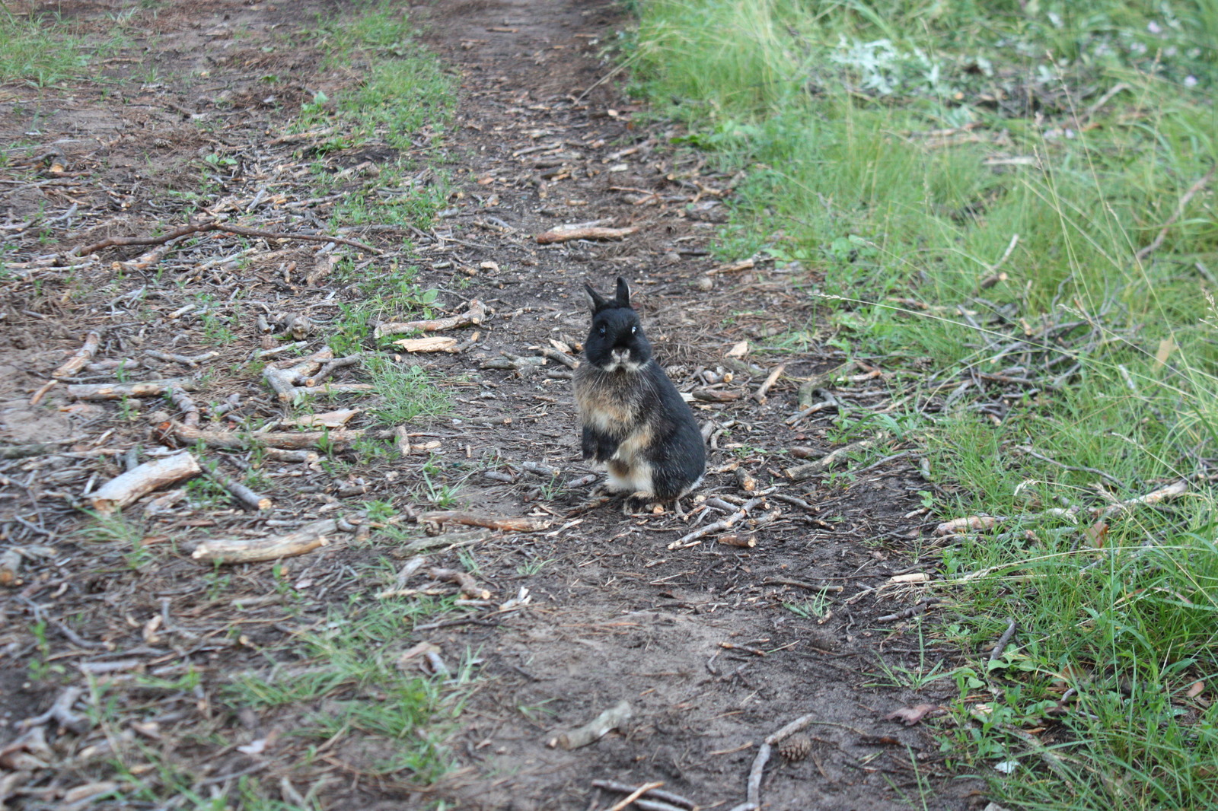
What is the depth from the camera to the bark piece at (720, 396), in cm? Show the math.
Edges: (692, 395), (742, 395)
Real size parallel to the image plane ≈ 31.7 cm
Apparent size = 742 - 692 = 50 px
Focal length ≈ 900 px
Distance = focal length × real size / apparent size = 900 × 31.7 / 50 = 570.6 cm
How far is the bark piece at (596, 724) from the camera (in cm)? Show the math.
Edges: (549, 746), (628, 703)
Real size parallel to the image plane ≈ 31.2 cm
Apparent size = √((628 - 549)² + (746 - 703)²) = 90 px
Distance = focal length × real size / apparent size = 900 × 31.2 / 90 = 312.0 cm
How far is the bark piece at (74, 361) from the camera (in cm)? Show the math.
Edges: (99, 333), (58, 379)
Real size parallel to the image plane ≈ 30.6 cm
Apparent size = √((99 - 58)² + (379 - 333)²) = 62 px
Distance = focal length × real size / apparent size = 900 × 30.6 / 62 = 444.2 cm
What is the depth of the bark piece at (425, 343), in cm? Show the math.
Edges: (393, 343), (457, 343)
Real size parallel to the image plane ≈ 39.5 cm
Apparent size = 457 - 393 = 64 px
Distance = focal length × real size / apparent size = 900 × 39.5 / 64 = 555.5 cm
